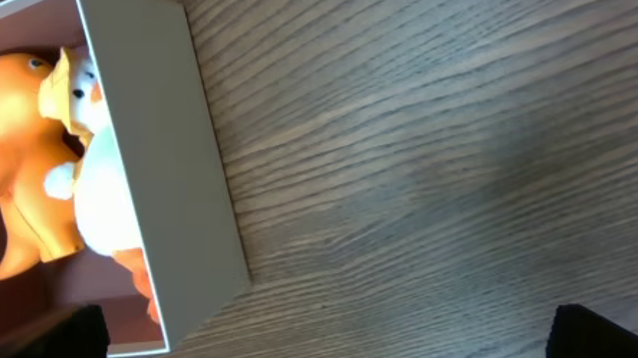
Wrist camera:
How far away from the viewer does the point at 51,107 sit?
Options: 28.7 centimeters | 14.6 centimeters
28.7 centimeters
Distance of the point at 3,23 from the lens?
Options: 3.4 centimeters | 12.9 centimeters | 6.7 centimeters | 25.0 centimeters
25.0 centimeters
The point at 98,357 and the point at 434,355: which is further from the camera?
Options: the point at 98,357 | the point at 434,355
the point at 434,355
